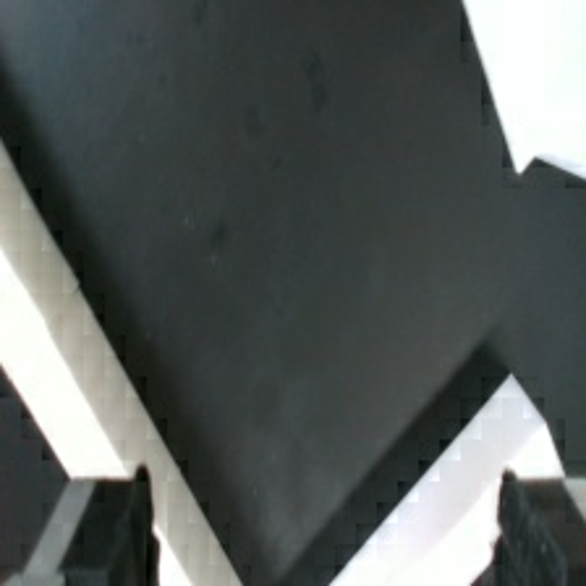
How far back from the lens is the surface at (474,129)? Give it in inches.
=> 7.5
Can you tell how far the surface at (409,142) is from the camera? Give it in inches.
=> 7.5
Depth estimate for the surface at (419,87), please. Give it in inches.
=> 7.4
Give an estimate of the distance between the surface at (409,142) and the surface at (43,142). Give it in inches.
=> 6.5
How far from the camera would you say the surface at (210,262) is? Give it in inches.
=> 7.7
